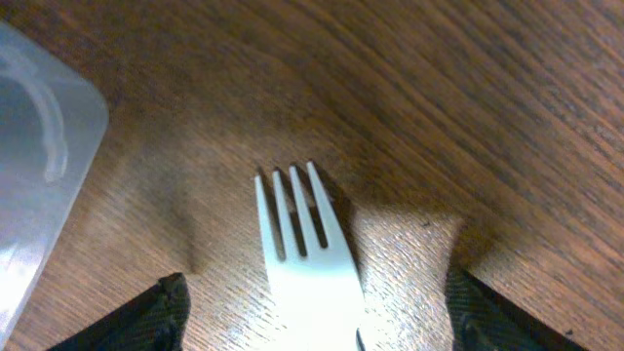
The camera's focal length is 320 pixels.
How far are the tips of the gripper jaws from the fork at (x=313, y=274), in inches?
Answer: 0.3 inches
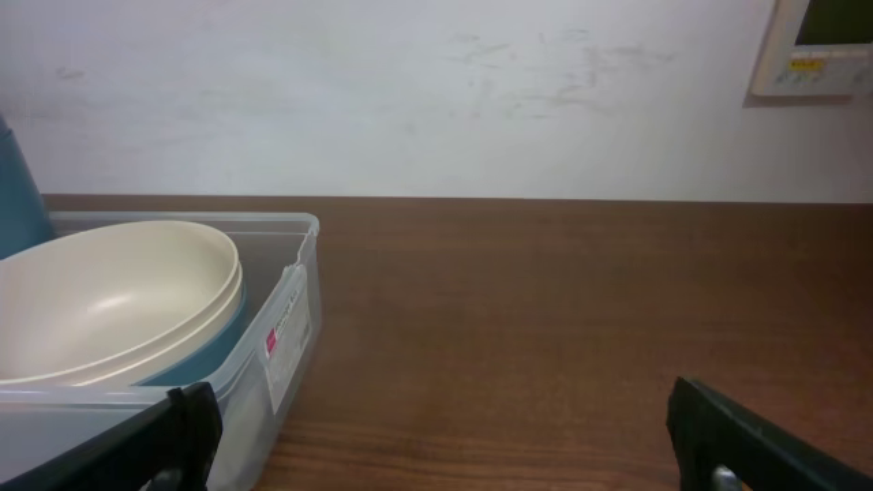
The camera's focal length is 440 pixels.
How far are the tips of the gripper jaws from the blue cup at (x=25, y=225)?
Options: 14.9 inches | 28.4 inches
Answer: 14.9 inches
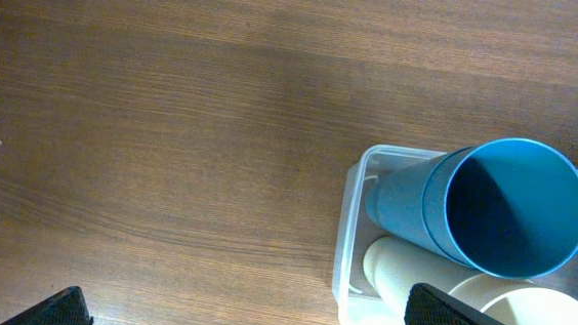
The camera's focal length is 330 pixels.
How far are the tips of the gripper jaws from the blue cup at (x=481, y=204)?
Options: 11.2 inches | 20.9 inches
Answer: 11.2 inches
